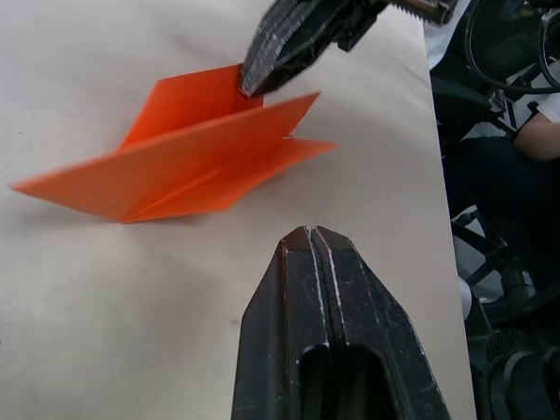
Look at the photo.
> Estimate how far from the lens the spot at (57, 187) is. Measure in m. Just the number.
0.116
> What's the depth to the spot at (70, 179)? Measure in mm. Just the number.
115
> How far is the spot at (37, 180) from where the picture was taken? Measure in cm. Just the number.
11.2
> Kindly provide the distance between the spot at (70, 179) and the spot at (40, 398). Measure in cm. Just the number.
6.4
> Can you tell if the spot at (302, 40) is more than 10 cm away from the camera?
yes
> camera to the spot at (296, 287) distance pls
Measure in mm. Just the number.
67
